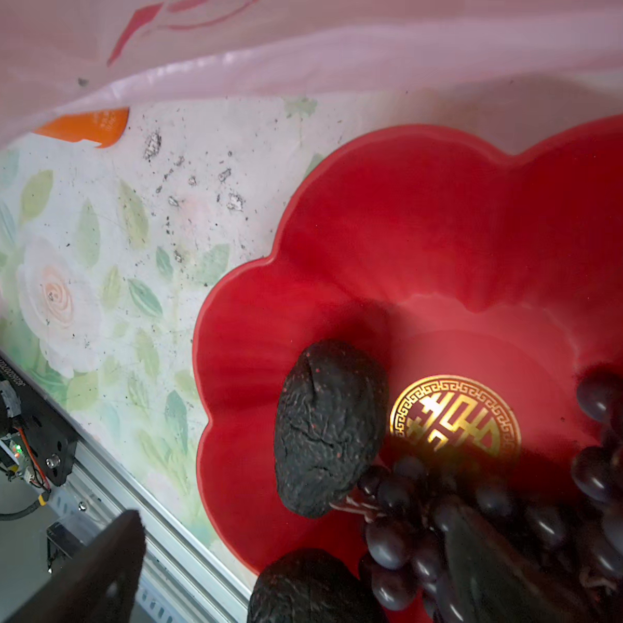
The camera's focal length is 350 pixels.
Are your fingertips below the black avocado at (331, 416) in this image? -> Yes.
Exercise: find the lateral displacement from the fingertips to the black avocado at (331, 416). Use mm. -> Right by 17mm.
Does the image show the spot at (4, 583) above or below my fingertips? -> Below.
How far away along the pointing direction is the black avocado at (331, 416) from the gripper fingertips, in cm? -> 5.4cm.
